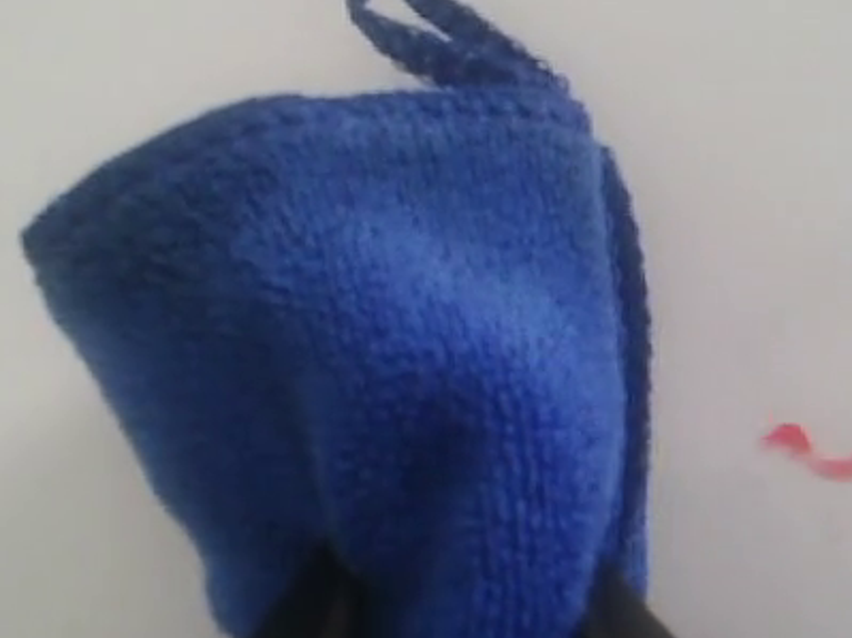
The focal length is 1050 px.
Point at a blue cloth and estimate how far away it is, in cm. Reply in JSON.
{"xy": [355, 316], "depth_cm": 9.9}
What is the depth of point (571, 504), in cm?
10.1
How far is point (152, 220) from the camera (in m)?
0.10
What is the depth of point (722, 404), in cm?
14.3
